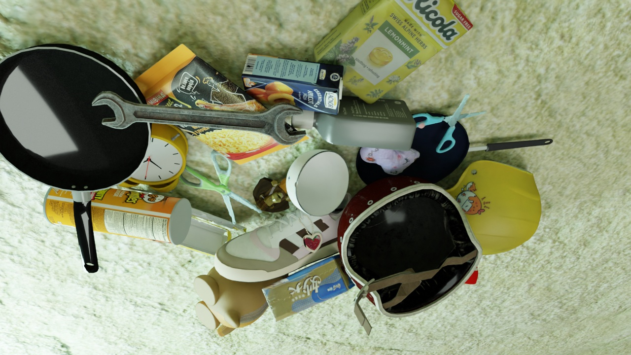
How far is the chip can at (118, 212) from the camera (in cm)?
73.0
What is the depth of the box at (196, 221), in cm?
83.8
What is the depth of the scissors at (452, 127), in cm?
73.1
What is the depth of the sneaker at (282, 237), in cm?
83.9
